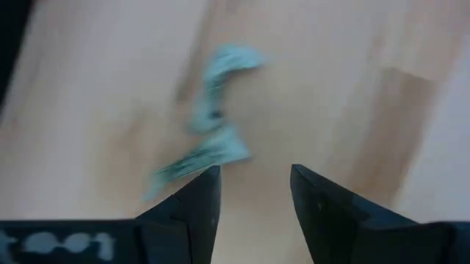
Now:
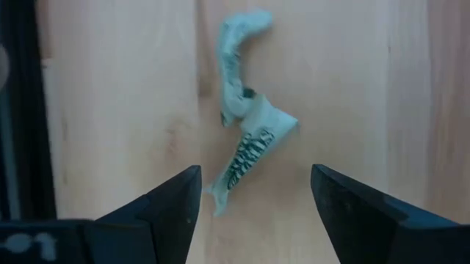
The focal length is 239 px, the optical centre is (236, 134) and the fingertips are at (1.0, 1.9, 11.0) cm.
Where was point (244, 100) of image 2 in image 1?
[211, 121]
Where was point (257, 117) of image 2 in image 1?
[215, 139]
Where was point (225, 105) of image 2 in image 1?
[193, 118]
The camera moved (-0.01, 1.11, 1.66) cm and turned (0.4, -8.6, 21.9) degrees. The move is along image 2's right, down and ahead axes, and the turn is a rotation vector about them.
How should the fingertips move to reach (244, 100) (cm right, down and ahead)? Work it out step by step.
Same point in image 1: (211, 121)
Lens distortion: small
Corrected for the turn = (211, 121) rotated by (-0.4, 8.6, -21.9) degrees = (243, 126)
Disparity in y = 126 - 100 = 26 px
Pixels from centre = 126 - 134 = -8 px
Depth = (focal length * move down - pixels from centre * move ahead) / disparity = (239 * 1.11 - (-8) * 1.66) / 26 = (265.29 - (-13.28)) / 26 = 278.57 / 26 = 10.7 cm
Right of the camera = (x - centre x) * depth / focal length = (244 - 236) * 10.7 / 239 = 0.4 cm
Down from the camera = (y - centre y) * depth / focal length = (100 - 134) * 10.7 / 239 = -1.5 cm
Offset = (right, down, depth) - fingertips = (0.4, -1.5, 10.7) - (1.0, 1.9, 11.0) = (-0.6, -3.4, -0.3) cm
Between the fingers? no
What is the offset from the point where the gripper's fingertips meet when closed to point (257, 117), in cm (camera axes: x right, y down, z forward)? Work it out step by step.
Same point in image 1: (215, 139)
Lens distortion: small
Corrected for the turn = (215, 139) rotated by (-0.4, 8.6, -21.9) degrees = (254, 141)
Disparity in y = 141 - 117 = 24 px
Pixels from centre = 141 - 134 = 7 px
Depth = (focal length * move down - pixels from centre * move ahead) / disparity = (239 * 1.11 - 7 * 1.66) / 24 = (265.29 - 11.62) / 24 = 253.67 / 24 = 10.6 cm
Right of the camera = (x - centre x) * depth / focal length = (257 - 236) * 10.6 / 239 = 0.9 cm
Down from the camera = (y - centre y) * depth / focal length = (117 - 134) * 10.6 / 239 = -0.8 cm
Offset = (right, down, depth) - fingertips = (0.9, -0.8, 10.6) - (1.0, 1.9, 11.0) = (-0.1, -2.7, -0.4) cm
Between the fingers? no
